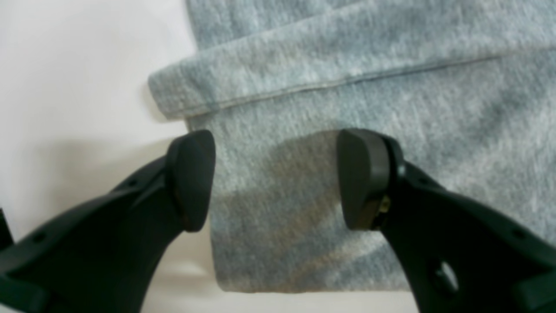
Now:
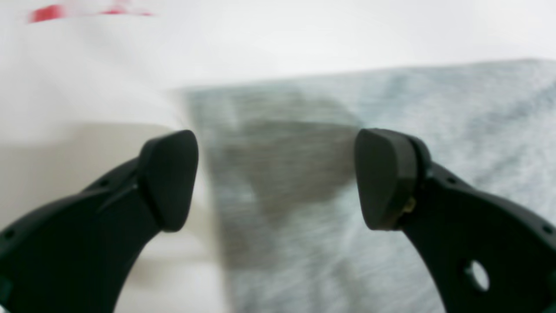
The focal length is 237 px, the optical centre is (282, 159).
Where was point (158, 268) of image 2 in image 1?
[115, 81]
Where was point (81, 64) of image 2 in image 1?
out of view
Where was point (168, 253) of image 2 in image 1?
[117, 63]
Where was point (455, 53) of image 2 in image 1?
out of view
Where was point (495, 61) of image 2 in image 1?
out of view
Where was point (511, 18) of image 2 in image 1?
out of view
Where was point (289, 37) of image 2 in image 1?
out of view
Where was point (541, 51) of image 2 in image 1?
out of view
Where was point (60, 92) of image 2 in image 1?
out of view
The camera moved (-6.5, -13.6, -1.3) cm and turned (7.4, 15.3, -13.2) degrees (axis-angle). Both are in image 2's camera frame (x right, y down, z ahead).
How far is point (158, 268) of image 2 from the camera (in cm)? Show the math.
In image 1: (115, 81)
Lens distortion: small
Corrected for the turn = (115, 81) rotated by (-7.4, -15.3, 13.2) degrees = (35, 48)
Disparity in y = 48 − 268 = -220 px
Pixels from centre = 48 − 159 = -111 px
Depth = (focal length × move down − pixels from centre × move ahead) ÷ disparity = (237 × (-13.6) − (-111) × (-1.3)) ÷ (-220) = (-3223.2 − 144.3) ÷ (-220) = -3367.5 ÷ (-220) = 15.3 cm
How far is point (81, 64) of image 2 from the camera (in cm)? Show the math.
In image 1: out of view, so can't triangulate
Estimated depth ≈ 14.9 cm
